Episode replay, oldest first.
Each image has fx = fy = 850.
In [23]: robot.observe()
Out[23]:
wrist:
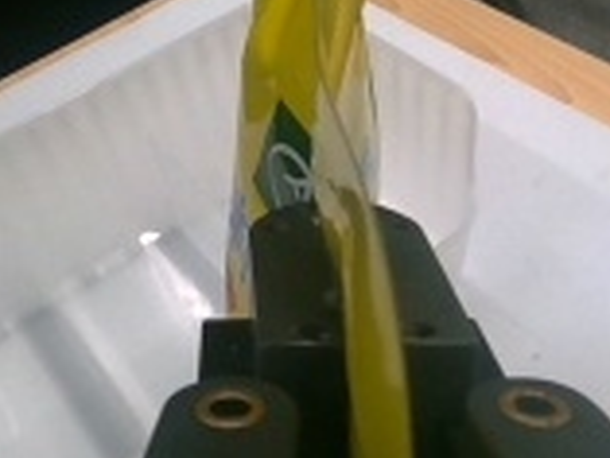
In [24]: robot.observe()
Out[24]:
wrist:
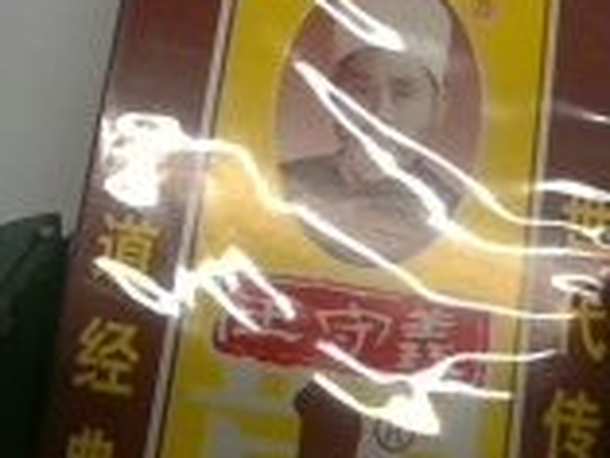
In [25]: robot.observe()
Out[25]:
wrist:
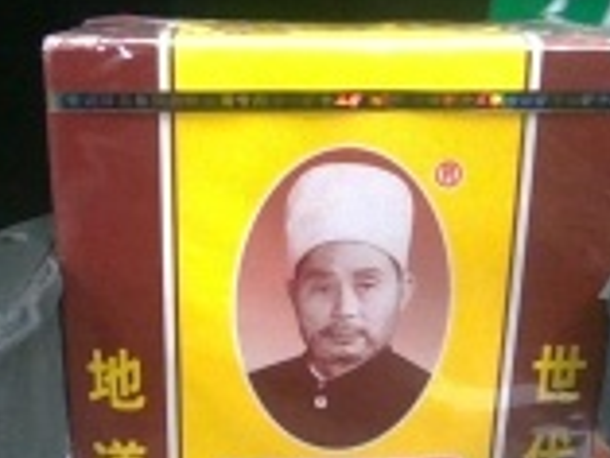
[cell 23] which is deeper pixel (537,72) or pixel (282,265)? Probably pixel (537,72).
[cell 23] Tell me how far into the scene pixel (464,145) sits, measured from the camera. I'd estimate 34.2 cm.
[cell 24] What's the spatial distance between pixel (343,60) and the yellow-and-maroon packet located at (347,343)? The distance is about 2.8 cm.
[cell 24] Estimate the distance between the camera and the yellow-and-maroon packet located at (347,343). Maybe 8.1 cm.
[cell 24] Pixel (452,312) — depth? The depth is 8.4 cm.
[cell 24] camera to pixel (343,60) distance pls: It's 8.5 cm away.
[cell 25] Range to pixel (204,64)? Approximately 8.1 cm.
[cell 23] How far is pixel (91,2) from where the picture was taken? It's about 144.5 cm away.
